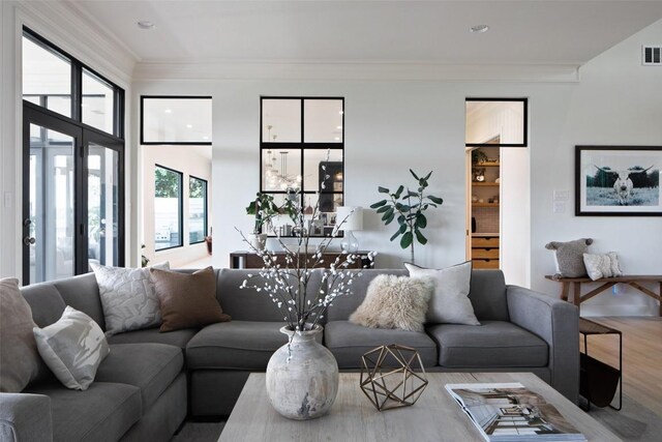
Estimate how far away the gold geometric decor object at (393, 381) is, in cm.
176.4
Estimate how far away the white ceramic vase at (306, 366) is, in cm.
152.8
